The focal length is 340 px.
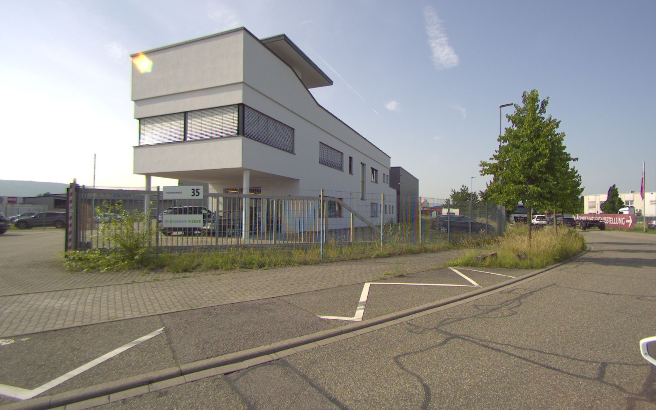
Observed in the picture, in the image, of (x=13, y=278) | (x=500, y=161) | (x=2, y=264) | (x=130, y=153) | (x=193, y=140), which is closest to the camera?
(x=13, y=278)

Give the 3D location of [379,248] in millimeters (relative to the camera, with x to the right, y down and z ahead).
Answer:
(1662, 1345, 11542)

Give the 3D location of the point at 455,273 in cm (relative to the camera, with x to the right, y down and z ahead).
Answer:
(304, 153, 814)

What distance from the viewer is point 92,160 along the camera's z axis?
33.0m

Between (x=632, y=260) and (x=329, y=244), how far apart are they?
9978 mm

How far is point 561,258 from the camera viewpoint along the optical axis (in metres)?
11.5

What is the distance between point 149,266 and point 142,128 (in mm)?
13486

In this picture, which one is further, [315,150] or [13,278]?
[315,150]

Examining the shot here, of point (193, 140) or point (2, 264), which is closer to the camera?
point (2, 264)

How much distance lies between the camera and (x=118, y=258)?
29.2 feet

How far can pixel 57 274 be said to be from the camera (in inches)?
295

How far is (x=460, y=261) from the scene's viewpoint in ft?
32.4

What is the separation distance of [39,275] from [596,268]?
44.9 ft

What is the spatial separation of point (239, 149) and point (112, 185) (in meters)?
7.15

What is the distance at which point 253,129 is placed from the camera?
17677mm

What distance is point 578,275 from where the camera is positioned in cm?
809

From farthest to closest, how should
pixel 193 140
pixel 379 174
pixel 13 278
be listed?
pixel 379 174, pixel 193 140, pixel 13 278

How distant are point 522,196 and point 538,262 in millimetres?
2619

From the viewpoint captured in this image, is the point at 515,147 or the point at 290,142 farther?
the point at 290,142

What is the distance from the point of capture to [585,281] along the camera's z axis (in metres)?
7.45

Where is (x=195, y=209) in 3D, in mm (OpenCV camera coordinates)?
(-4419, 81, 11001)

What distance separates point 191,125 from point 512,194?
1540 cm

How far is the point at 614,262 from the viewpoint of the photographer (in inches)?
412
